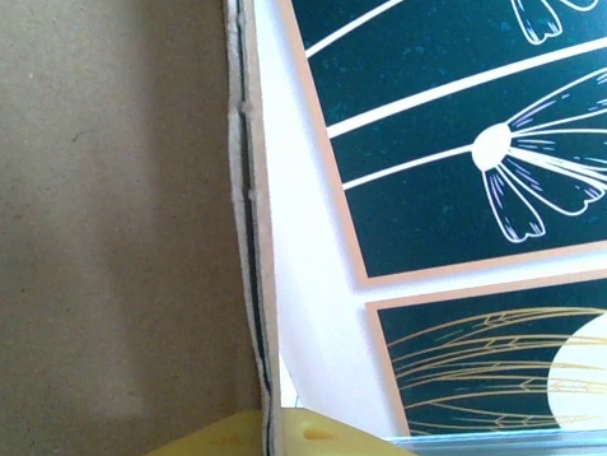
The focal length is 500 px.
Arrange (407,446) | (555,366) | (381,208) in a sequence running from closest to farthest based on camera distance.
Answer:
1. (381,208)
2. (555,366)
3. (407,446)

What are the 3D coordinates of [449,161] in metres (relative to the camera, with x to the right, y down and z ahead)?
(0.131, -0.059, 0.466)

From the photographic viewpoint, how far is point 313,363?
0.602m

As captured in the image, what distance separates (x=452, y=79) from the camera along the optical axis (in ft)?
1.417

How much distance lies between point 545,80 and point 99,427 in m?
0.428

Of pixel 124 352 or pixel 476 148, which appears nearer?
pixel 124 352

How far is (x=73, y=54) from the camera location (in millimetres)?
114

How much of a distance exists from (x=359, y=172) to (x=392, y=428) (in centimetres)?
35.6

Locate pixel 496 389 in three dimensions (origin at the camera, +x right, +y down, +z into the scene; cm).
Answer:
(22.3, 18.7, 59.1)

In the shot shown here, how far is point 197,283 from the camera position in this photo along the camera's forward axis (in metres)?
0.117

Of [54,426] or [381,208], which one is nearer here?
[54,426]

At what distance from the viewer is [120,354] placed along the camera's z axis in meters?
0.114

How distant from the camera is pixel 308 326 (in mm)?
576

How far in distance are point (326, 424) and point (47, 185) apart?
0.267 feet

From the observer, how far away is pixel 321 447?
73 mm

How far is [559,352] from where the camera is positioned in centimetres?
55.5

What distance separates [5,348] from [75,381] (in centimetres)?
1.8

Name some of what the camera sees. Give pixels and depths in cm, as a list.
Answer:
- cardboard panel (47,194): 11.2 cm
